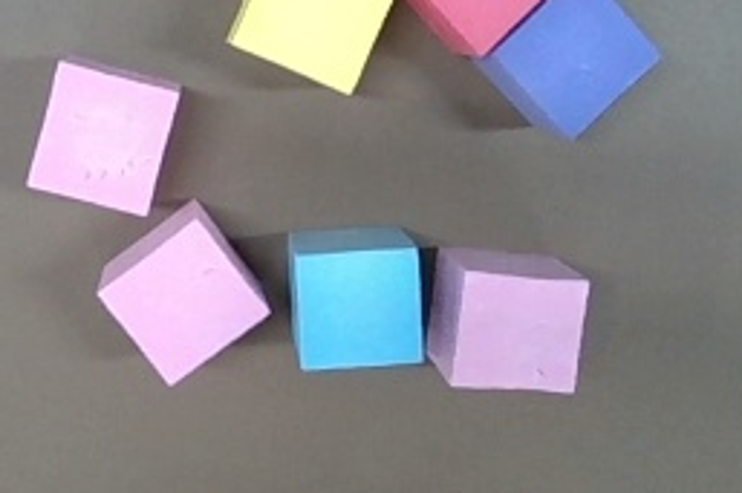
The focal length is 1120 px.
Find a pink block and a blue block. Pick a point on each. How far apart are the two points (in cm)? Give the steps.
Pink block: at (180, 286), depth: about 54.9 cm
Blue block: at (359, 307), depth: about 55.5 cm
Gap across the image: about 8.9 cm
Depth gap = 55.5 - 54.9 = 0.6 cm
Straight-line distance = sqrt(gap across the image^2 + depth gap^2) = sqrt(8.9^2 + 0.6^2) = 8.9 cm
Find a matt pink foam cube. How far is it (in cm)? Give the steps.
Location: (108, 119)
Opposite edges: (87, 199), (120, 71)
Size in the image = sqrt((120 - 87)^2 + (199 - 71)^2) = 132 px
True size: about 6.4 cm
Depth = focal length * true size / size in the image = 1120 * 6.4 / 132 = 54.3 cm
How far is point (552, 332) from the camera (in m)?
0.558
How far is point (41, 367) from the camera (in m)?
0.613
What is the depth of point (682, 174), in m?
0.612
